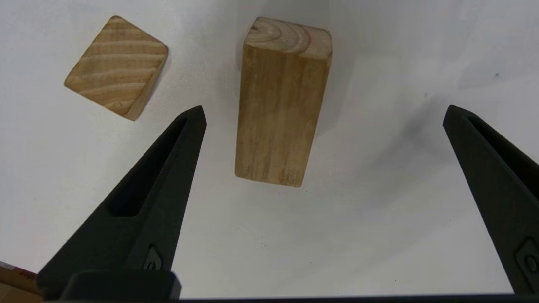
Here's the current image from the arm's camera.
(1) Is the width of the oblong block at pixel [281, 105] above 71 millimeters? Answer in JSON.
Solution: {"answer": false}
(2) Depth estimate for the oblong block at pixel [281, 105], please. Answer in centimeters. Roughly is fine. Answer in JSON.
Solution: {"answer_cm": 11}
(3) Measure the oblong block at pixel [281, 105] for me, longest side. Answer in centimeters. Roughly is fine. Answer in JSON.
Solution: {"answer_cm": 7}
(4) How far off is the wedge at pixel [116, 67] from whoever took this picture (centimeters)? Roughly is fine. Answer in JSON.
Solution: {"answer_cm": 13}
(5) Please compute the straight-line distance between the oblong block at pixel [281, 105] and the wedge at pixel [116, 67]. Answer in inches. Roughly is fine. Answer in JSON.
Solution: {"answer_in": 3}
